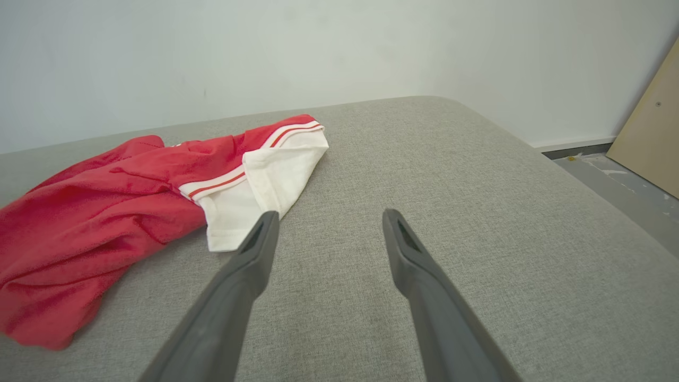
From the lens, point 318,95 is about 24.8 inches away.
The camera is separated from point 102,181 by 7.4 inches.
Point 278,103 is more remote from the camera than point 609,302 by 17.8 inches.
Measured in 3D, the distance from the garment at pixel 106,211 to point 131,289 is 2.4 inches.
